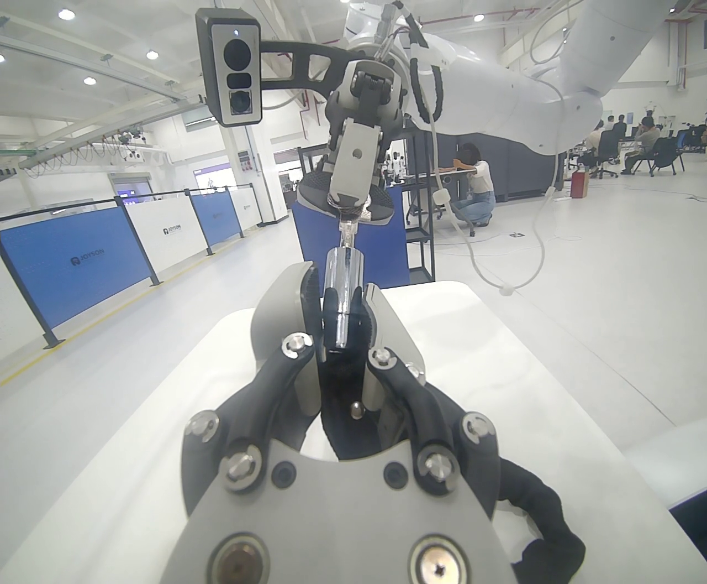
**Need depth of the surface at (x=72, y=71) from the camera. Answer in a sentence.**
I'd estimate 10.6 feet.

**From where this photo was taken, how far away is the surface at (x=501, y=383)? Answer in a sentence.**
Its depth is about 1.1 feet.

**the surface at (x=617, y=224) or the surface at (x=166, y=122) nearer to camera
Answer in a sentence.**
The surface at (x=617, y=224) sits closer.

